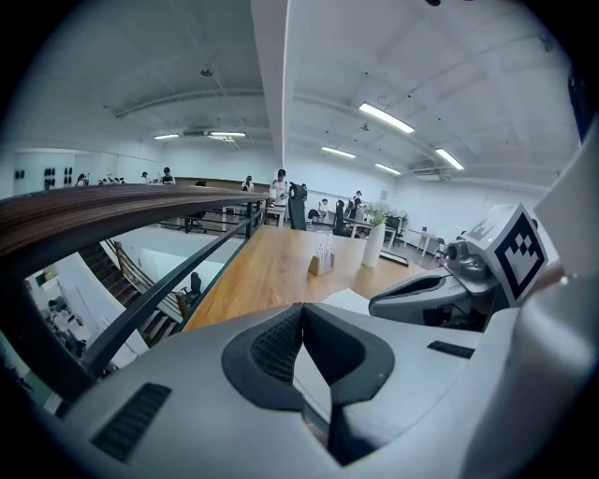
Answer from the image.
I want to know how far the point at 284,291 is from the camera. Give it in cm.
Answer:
About 34.5 centimetres.
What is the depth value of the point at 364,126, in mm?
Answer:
It's about 2560 millimetres away.
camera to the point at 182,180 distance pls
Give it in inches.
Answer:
Roughly 167.9 inches.
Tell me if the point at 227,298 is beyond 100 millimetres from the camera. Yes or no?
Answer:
Yes
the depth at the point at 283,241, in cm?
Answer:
Depth: 75.3 centimetres.
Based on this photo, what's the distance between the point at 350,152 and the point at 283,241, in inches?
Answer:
Straight line: 217.7 inches.
